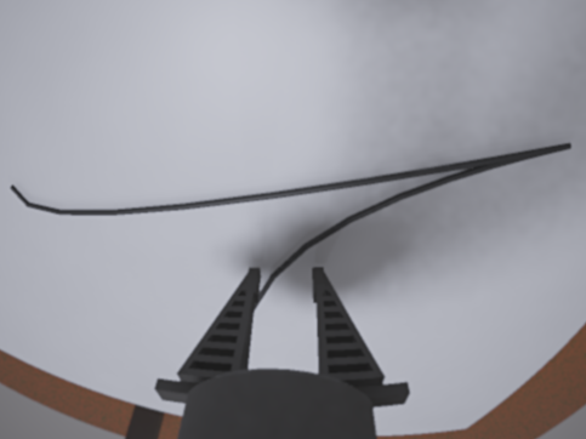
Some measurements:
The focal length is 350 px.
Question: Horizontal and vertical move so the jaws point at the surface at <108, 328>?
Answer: 13.7 centimeters left, 7.8 centimeters down

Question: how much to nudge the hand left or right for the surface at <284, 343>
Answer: 0.3 centimeters left

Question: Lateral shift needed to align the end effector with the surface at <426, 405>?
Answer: 13.1 centimeters right

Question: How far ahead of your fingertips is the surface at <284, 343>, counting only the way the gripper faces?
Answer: Approximately 0.6 centimeters

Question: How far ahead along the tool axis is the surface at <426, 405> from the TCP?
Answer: Approximately 0.8 centimeters

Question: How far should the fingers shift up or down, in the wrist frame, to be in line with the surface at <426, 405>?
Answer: 19.9 centimeters down

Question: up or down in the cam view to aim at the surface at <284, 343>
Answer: Down

